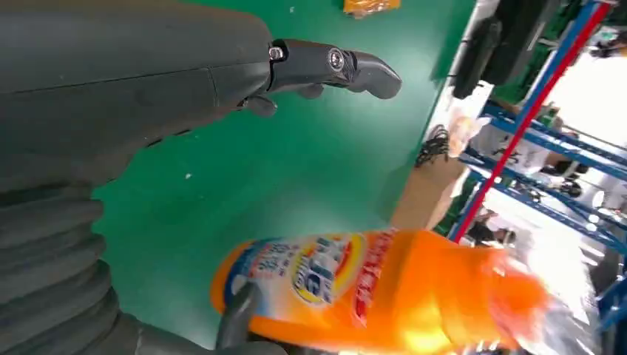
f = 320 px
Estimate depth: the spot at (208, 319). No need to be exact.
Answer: ~0.46 m
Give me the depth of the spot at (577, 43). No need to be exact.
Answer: ~1.54 m
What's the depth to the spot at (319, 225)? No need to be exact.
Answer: ~0.59 m
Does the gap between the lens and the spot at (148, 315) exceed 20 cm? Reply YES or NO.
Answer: YES
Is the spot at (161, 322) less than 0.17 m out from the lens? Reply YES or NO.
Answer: NO
